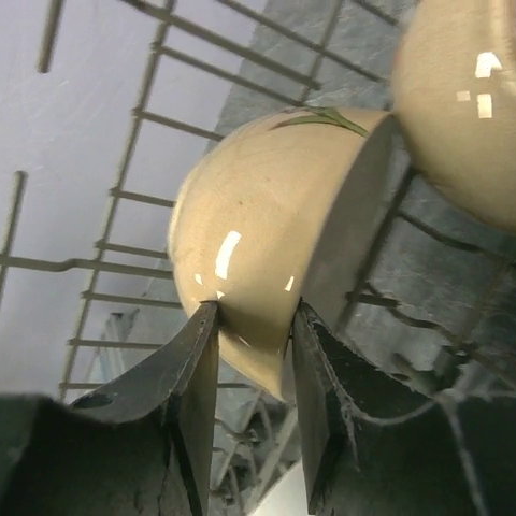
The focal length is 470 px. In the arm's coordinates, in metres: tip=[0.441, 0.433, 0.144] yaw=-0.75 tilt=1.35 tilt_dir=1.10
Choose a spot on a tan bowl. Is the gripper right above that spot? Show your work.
Tan bowl: at (278, 201)
Spot straight below the gripper: (257, 311)
Offset right in the image: about 0.022 m
Offset up in the image: about 0.028 m
Image right, in the arm's axes = (cos(yaw), sin(yaw)) = (cos(-0.75), sin(-0.75)) = (0.732, -0.682)
Image up, in the arm's axes = (-sin(yaw), cos(yaw)) = (0.682, 0.732)
Move = offset right * image right + offset up * image up = 0.022 * (0.732, -0.682) + 0.028 * (0.682, 0.732) = (0.035, 0.005) m
Target = tip + move = (0.441, 0.433) + (0.035, 0.005) = (0.476, 0.438) m
Distance to move = sqrt(0.035^2 + 0.005^2) = 0.035 m
Lined up (within 0.02 m)? 0.035 >= 0.02, so no
